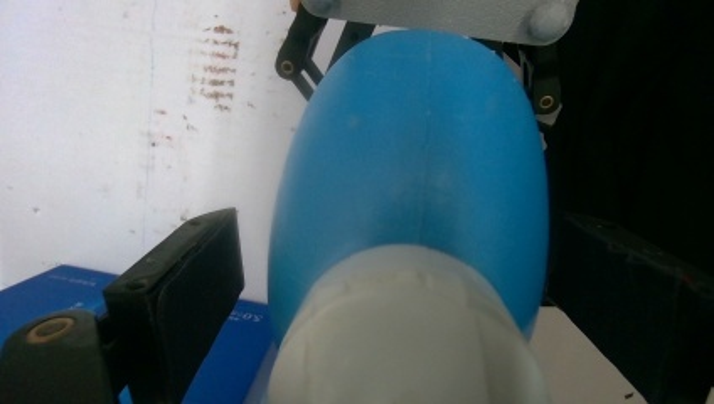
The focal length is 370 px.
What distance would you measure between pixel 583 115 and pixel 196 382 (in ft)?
1.30

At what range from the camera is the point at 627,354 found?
7.1 cm

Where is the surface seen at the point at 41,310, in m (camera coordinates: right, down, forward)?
(-0.266, 0.091, 0.305)

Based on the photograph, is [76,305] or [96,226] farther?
[96,226]

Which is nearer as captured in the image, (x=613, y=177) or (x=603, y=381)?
(x=613, y=177)

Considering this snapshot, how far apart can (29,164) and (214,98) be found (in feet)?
0.67

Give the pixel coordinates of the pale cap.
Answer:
(404, 335)

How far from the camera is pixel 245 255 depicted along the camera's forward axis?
1.221ft

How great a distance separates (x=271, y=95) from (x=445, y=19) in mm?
236

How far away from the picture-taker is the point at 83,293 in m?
0.34

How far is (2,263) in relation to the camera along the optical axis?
1.275 ft

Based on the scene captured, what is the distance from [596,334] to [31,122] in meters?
0.47

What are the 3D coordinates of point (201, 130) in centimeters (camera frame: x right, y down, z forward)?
(-14.7, -6.8, 34.3)

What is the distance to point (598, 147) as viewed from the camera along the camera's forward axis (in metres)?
0.34

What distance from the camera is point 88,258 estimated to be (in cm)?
38.2

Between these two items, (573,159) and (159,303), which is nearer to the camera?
(159,303)

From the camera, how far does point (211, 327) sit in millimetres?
82

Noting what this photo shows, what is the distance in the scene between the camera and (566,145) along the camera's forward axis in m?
0.34

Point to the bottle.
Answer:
(413, 169)
